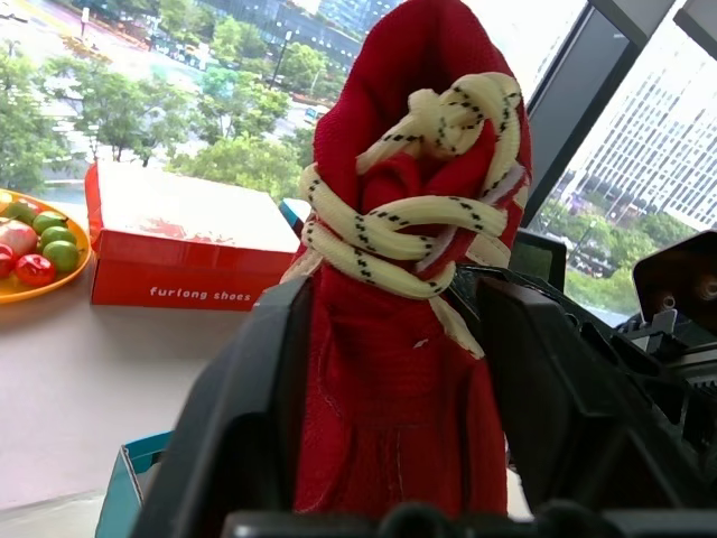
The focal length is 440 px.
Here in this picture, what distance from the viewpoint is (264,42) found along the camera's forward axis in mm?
851

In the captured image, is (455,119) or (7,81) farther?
(7,81)

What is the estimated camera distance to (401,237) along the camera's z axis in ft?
0.29

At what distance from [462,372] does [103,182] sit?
529 millimetres

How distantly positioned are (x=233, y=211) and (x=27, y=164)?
1.332 feet

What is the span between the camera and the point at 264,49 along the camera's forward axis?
856 mm

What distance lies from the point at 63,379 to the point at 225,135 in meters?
0.64

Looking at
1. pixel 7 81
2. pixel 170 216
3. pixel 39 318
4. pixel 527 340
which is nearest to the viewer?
pixel 527 340

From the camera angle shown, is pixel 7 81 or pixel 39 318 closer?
pixel 39 318

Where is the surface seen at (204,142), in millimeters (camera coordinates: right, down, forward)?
(-309, -255, 878)

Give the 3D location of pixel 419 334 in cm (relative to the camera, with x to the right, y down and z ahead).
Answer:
(1.4, 1.5, 10.2)

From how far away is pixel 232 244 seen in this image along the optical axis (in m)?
0.49

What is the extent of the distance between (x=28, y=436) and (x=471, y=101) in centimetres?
37.8

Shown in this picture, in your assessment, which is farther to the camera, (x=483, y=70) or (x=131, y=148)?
(x=131, y=148)

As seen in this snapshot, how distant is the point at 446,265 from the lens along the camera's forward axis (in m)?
0.10

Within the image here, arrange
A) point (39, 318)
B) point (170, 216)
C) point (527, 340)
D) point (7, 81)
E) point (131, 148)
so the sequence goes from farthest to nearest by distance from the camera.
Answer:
point (131, 148) → point (7, 81) → point (170, 216) → point (39, 318) → point (527, 340)

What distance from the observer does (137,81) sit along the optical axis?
768 millimetres

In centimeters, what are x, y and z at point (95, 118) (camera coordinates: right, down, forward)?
(-45.3, -26.2, 75.1)

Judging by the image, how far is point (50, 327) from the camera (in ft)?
1.33

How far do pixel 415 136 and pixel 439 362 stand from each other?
5.2 cm

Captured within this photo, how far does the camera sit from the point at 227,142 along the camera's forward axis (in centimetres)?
90.1

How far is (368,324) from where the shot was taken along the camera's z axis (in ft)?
0.33

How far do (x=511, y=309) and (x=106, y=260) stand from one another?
44.7cm
